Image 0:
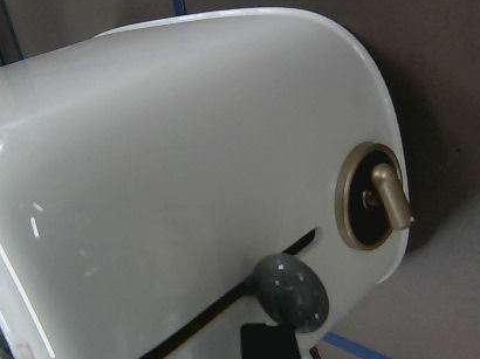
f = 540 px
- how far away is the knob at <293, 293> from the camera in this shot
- 16.3 cm
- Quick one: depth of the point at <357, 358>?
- 31.2 cm
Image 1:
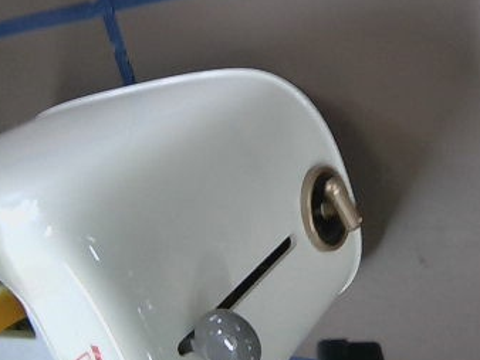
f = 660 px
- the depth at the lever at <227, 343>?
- 22.1 cm
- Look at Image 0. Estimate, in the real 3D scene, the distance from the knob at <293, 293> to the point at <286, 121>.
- 5.5 cm
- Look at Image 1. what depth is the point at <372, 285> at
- 36.3 cm
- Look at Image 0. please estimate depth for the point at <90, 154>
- 14.5 cm
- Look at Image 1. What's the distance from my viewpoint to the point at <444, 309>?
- 34.4 cm
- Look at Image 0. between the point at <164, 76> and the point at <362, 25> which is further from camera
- The point at <362, 25>
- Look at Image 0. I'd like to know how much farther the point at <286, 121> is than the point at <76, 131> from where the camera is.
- 3.0 cm
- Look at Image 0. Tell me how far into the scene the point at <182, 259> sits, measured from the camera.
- 15.2 cm
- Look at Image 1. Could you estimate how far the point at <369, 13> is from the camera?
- 29.5 cm
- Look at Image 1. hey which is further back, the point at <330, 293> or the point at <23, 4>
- The point at <23, 4>
